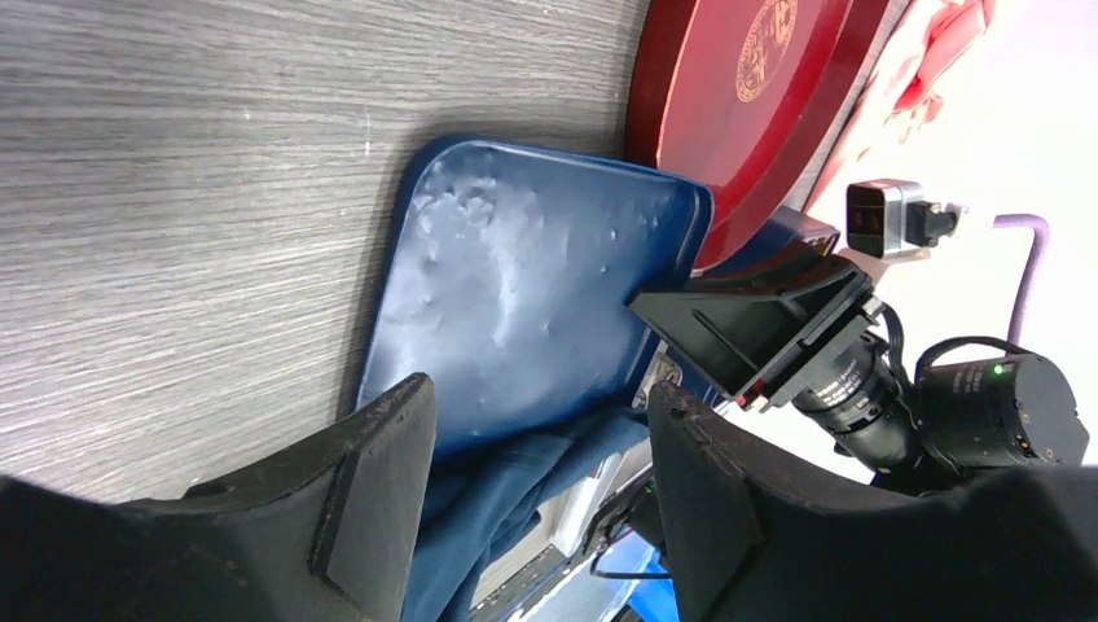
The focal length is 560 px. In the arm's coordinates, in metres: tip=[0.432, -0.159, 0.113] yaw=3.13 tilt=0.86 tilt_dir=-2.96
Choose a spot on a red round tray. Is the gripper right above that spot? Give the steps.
Red round tray: at (749, 65)
Spot straight below the gripper: (342, 248)
Error right in the picture ≈ 0.288 m
Error up in the picture ≈ -0.004 m
Picture right, in the arm's axes = (cos(yaw), sin(yaw)) = (cos(3.13), sin(3.13)) = (-1.000, 0.012)
Picture up, in the arm's axes = (-sin(yaw), cos(yaw)) = (-0.012, -1.000)
Move = error right × picture right + error up × picture up = 0.288 × (-1.000, 0.012) + (-0.004) × (-0.012, -1.000) = (-0.288, 0.007) m
New position = tip + move = (0.432, -0.159) + (-0.288, 0.007) = (0.144, -0.152) m
Length of the move = √((-0.288)² + 0.007²) = 0.288 m
Lined up (within 0.02 m)? 0.288 ≥ 0.02, so no
